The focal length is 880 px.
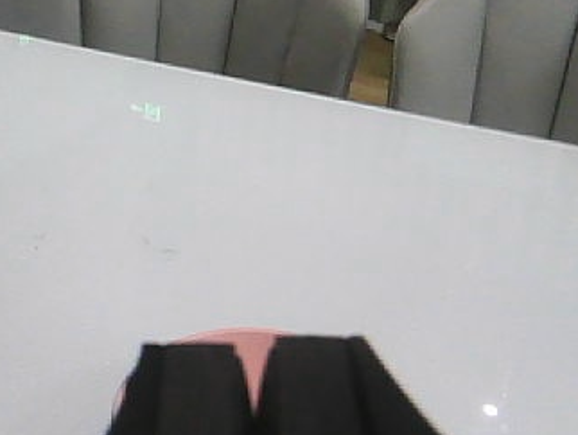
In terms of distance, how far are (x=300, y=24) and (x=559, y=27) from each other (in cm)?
37.8

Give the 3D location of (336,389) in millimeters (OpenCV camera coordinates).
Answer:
(5, 19, 100)

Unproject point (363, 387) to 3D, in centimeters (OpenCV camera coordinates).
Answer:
(0.8, 1.9, 10.0)

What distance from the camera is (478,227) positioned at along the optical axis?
72.7cm

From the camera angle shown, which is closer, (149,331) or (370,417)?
(370,417)

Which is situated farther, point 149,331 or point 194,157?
point 194,157

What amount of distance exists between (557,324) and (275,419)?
54.9cm

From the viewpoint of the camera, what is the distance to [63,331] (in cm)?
52.9

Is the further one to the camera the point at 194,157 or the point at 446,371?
the point at 194,157

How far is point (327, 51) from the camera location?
1.325 m

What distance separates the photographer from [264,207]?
71.1cm

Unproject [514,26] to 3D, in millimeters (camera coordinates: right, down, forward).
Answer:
(325, -277, 1292)

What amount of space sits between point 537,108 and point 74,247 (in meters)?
0.895

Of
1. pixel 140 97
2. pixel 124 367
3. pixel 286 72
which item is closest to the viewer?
pixel 124 367

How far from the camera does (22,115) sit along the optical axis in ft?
2.703

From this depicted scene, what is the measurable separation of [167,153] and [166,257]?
0.186 m

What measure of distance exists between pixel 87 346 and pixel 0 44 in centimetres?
60.3

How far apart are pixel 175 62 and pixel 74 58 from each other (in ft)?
1.590

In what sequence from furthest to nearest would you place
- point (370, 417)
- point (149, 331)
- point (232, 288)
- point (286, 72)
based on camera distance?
1. point (286, 72)
2. point (232, 288)
3. point (149, 331)
4. point (370, 417)

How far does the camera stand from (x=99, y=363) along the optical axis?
50.6 centimetres

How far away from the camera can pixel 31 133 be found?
0.787 metres

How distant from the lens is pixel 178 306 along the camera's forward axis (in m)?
0.569

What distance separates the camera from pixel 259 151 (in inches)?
32.09
